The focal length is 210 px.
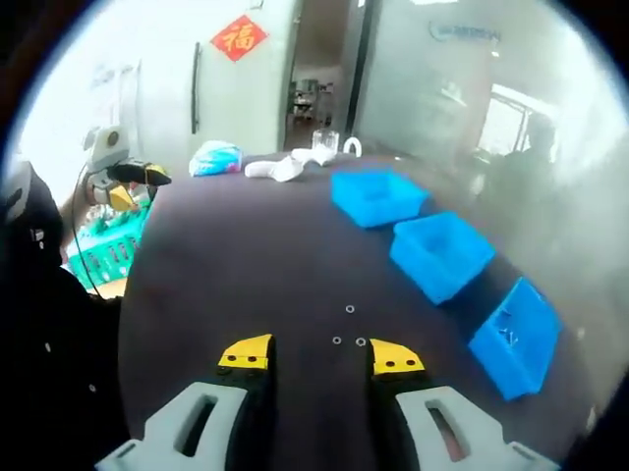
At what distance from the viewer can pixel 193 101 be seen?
3.381 ft

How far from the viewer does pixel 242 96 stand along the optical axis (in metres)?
1.195

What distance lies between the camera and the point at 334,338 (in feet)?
0.622

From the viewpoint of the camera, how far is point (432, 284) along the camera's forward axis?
0.230m

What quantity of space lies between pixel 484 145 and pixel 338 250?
1.472ft

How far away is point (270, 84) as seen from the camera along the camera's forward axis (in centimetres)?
120.8

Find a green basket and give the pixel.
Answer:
[103, 257]

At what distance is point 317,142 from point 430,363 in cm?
63.2

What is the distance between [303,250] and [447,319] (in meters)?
0.213

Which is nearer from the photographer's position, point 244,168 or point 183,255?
point 183,255

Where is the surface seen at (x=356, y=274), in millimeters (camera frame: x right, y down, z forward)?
(39, 41, 262)

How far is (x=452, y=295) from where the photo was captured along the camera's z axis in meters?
0.245

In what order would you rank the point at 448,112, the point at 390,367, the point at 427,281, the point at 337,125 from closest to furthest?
the point at 390,367, the point at 427,281, the point at 448,112, the point at 337,125

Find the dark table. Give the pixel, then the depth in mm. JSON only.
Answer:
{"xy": [246, 265], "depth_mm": 247}

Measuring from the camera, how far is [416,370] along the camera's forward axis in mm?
70

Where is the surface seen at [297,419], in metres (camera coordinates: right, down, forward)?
(-0.023, 0.145, 0.123)

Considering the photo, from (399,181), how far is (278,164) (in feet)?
0.897

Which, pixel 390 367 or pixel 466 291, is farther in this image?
pixel 466 291

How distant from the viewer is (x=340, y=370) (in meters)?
0.164
